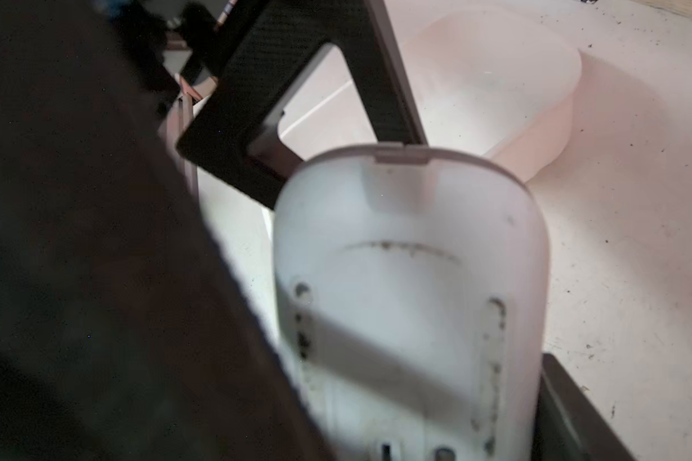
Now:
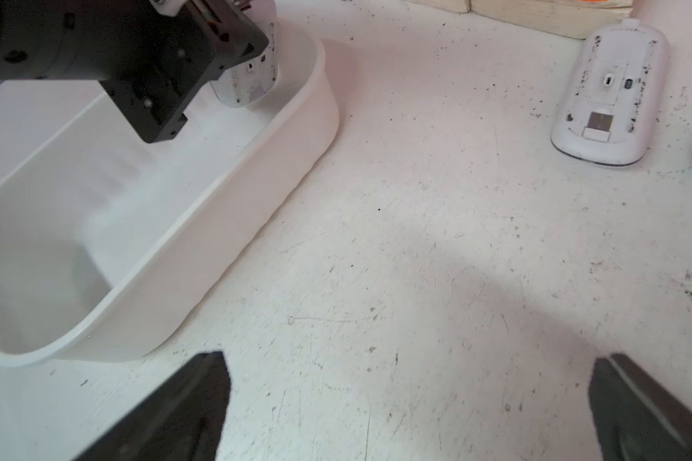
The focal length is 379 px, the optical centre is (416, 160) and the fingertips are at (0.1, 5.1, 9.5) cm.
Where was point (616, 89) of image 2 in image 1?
out of view
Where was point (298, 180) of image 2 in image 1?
[520, 185]
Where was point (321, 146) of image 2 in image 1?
[550, 155]
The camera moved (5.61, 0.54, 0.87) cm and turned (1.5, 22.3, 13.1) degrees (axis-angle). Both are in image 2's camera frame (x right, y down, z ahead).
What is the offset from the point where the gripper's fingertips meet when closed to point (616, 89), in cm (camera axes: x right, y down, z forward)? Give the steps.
Same point in image 1: out of view, so can't triangulate
Depth by eye ~ 24.5 cm
Right of the camera ~ 13.0 cm
Down from the camera ~ -4.3 cm
Offset = (right, down, depth) - fingertips = (13.0, -4.3, 24.5) - (0.1, 5.1, 9.5) = (12.9, -9.4, 15.0) cm
Would closing now pinch that exact spot? no
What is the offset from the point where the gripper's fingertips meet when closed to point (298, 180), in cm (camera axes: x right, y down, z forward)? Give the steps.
Same point in image 1: (520, 185)
Lens distortion: small
Without the rotation = (520, 185) rotated by (-1.5, -22.3, -13.1) degrees = (375, 187)
Parallax in x = 375 - 298 = 77 px
Pixels from centre = 375 - 416 = -41 px
Depth = (focal length * move right - pixels from centre * move ahead) / parallax = (379 * 5.61 - (-41) * 0.87) / 77 = (2126.19 - (-35.67)) / 77 = 2161.86 / 77 = 28.1 cm
Right of the camera = (x - centre x) * depth / focal length = (298 - 416) * 28.1 / 379 = -8.7 cm
Down from the camera = (y - centre y) * depth / focal length = (180 - 160) * 28.1 / 379 = 1.5 cm
Offset = (right, down, depth) - fingertips = (-8.7, 1.5, 28.1) - (0.1, 5.1, 9.5) = (-8.8, -3.6, 18.6) cm
Would closing now pinch that exact spot? no
